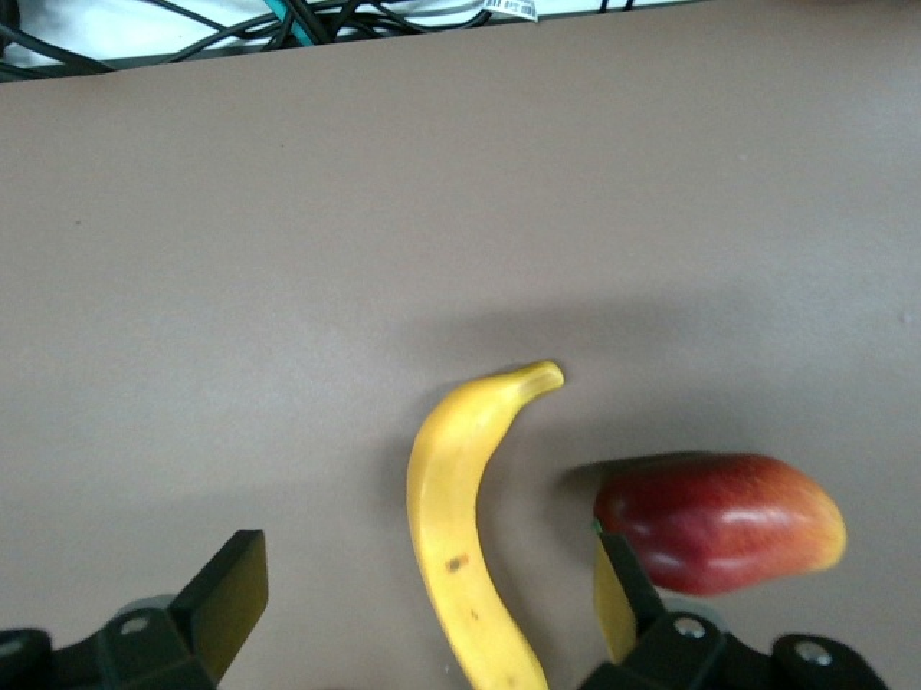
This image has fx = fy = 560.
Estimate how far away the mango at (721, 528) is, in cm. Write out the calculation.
Actual span ≈ 6.2 cm
Opposite edges: (705, 458), (736, 589)
Span in pixels = sqrt((736 - 705)^2 + (589 - 458)^2) = 135 px
Depth = focal length * actual span / span in pixels = 560 * 6.2 / 135 = 25.7 cm
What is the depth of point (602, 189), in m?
0.310
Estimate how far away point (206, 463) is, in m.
0.306
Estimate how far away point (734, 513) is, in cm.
25.4
